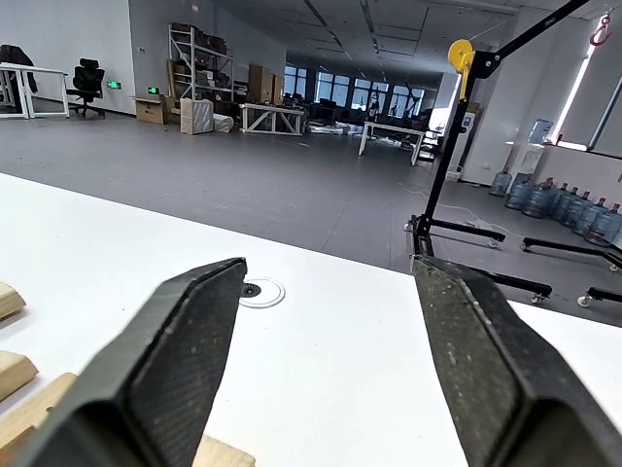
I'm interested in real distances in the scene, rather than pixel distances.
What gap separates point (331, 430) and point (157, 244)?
1.105 feet

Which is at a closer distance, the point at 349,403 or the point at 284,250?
the point at 349,403

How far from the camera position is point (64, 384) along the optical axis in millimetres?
185

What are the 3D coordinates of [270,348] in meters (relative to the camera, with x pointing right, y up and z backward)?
(-0.047, -0.093, -0.274)

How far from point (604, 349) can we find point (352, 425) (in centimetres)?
33.7

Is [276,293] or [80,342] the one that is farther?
[276,293]

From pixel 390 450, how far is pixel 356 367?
0.072 meters

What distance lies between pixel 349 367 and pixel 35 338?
0.268 metres

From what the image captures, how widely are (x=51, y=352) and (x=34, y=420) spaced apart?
0.301 feet

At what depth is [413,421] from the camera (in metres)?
0.230

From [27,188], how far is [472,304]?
72.0 cm

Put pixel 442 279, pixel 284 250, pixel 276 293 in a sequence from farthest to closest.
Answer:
1. pixel 284 250
2. pixel 276 293
3. pixel 442 279

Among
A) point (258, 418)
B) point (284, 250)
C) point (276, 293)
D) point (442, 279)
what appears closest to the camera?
point (442, 279)

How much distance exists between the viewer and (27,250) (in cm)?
35.2

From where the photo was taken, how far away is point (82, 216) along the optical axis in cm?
45.3

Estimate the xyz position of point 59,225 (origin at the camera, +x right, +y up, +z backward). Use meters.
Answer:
(-0.371, 0.033, -0.418)

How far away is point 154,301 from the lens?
0.066 metres

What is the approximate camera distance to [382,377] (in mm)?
263

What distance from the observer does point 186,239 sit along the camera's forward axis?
0.436 metres

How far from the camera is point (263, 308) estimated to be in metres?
0.323

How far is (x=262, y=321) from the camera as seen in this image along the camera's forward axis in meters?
0.305

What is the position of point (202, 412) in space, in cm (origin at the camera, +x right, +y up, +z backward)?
(-2.9, -3.9, -7.1)

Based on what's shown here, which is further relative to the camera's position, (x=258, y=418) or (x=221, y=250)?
(x=221, y=250)
